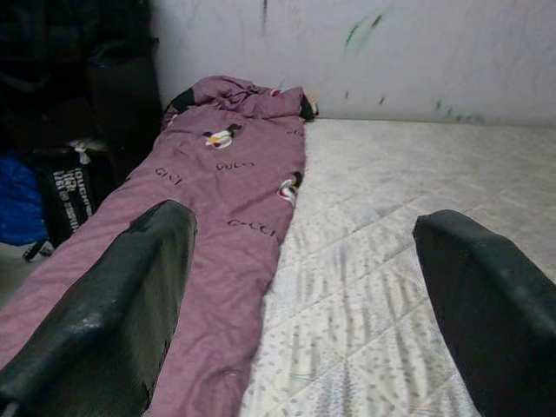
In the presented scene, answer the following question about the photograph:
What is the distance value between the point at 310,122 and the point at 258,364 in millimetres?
893

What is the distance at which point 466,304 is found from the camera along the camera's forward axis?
0.08 metres

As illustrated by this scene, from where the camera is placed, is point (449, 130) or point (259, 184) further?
point (449, 130)

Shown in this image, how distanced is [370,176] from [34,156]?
987mm

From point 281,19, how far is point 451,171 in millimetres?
692

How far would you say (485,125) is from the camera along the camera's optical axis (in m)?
1.17

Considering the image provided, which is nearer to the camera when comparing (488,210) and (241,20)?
(488,210)

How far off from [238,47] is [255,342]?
3.277 feet

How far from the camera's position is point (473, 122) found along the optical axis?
3.894 feet

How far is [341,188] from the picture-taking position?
83.9 cm

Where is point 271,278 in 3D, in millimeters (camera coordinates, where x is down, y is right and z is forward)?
(119, -9, 581)

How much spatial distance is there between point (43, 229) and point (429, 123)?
1.40m

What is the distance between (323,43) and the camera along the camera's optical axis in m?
1.13

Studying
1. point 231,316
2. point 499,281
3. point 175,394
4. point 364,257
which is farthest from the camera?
point 364,257

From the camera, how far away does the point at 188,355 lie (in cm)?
45.0

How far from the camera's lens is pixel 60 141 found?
1031 mm

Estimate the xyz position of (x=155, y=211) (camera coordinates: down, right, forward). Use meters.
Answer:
(0.001, -0.031, 0.089)

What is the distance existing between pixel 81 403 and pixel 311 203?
2.437ft

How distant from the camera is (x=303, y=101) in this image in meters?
1.13

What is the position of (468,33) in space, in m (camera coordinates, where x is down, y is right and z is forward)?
(-0.519, 0.578, 1.058)

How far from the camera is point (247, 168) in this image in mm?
864

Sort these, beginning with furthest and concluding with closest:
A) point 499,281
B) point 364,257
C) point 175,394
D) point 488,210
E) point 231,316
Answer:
point 488,210, point 364,257, point 231,316, point 175,394, point 499,281

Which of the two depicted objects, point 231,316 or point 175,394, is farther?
point 231,316
